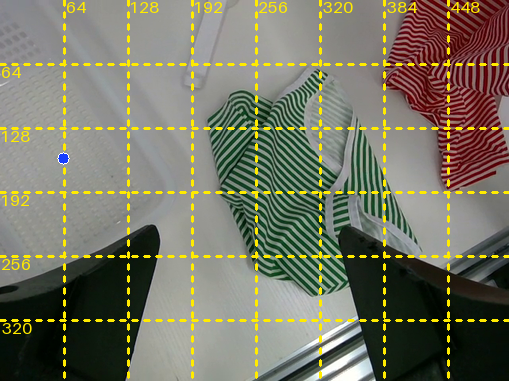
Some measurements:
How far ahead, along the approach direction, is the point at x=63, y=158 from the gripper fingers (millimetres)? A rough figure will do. 239 mm
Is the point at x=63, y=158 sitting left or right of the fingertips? Left
